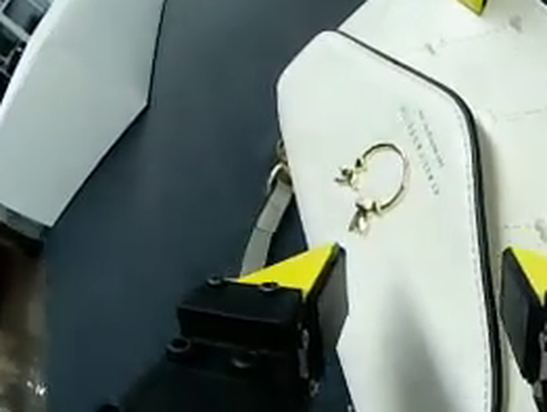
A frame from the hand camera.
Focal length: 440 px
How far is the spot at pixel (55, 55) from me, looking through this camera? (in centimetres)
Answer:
43.2 centimetres
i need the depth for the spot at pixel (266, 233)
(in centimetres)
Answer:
27.6 centimetres
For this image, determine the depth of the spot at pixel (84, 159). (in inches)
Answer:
21.7 inches
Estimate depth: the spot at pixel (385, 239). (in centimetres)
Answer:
15.0 centimetres
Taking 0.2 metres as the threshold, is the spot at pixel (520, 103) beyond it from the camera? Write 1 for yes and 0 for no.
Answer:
0
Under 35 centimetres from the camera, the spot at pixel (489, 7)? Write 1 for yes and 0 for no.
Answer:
1
